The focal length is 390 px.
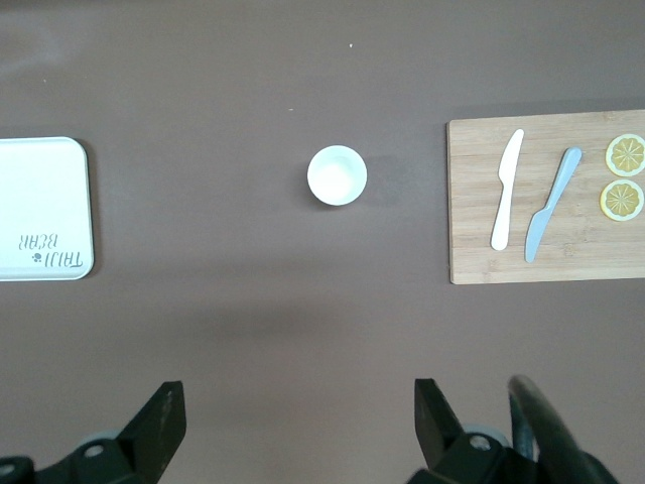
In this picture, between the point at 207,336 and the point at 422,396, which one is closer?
the point at 422,396

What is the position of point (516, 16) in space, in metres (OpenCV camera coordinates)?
(0.275, -0.326, 0.554)

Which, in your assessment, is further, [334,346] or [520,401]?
[334,346]

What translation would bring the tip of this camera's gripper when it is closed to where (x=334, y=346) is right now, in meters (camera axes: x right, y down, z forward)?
(0.025, 0.099, 0.439)

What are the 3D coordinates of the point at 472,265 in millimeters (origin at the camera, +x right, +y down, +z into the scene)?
(217, 32, 573)

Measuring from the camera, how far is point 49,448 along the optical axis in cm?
63.9

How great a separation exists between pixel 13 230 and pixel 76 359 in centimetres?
22.8

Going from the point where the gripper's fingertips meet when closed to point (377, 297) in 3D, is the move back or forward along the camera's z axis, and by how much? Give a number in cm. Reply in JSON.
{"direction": "forward", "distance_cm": 43.0}

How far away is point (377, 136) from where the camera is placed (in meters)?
0.577

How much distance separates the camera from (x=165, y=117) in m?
0.590

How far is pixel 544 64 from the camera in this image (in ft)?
1.826

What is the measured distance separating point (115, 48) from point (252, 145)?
0.256m

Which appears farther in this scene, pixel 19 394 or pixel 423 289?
pixel 19 394

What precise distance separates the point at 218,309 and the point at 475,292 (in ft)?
1.293

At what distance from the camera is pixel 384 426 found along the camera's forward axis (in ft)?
1.993

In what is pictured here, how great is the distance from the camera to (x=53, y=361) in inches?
24.72

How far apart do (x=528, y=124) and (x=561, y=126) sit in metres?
0.047

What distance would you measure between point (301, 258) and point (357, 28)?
0.348m

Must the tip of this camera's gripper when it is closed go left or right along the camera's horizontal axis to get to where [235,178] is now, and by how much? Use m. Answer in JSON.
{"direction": "left", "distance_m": 0.125}

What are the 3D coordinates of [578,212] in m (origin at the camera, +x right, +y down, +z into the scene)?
(0.367, -0.045, 0.558)

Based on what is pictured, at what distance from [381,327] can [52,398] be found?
548 mm

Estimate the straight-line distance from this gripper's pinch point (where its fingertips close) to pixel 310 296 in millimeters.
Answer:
436

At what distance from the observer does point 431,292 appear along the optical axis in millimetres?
589

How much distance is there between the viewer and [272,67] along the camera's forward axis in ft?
1.893

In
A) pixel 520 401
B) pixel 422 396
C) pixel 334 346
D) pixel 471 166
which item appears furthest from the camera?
pixel 334 346

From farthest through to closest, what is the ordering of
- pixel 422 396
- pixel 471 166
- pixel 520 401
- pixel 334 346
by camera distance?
1. pixel 334 346
2. pixel 471 166
3. pixel 422 396
4. pixel 520 401

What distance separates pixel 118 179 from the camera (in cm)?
60.1
